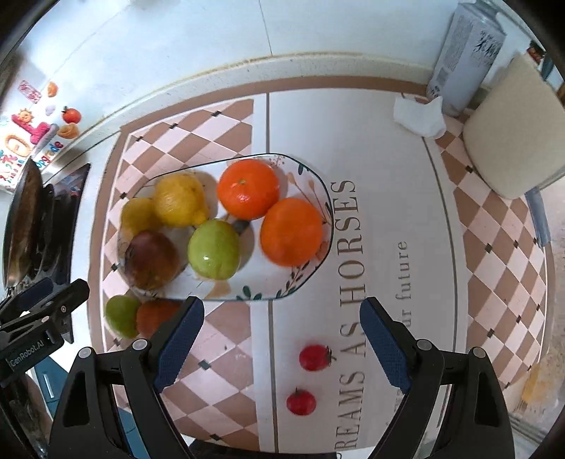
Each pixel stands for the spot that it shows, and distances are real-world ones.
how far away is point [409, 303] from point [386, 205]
Just about 11.6 cm.

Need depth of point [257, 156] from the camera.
Roughly 23.4 cm.

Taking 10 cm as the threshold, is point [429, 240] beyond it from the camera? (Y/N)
Y

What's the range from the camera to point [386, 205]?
23.2 cm, roughly.

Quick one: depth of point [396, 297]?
It's 21.0 cm away.

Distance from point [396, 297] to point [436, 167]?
Close to 18.5 cm.

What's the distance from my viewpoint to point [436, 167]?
About 23.2 cm from the camera.

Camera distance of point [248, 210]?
I'd say 20.6 cm.

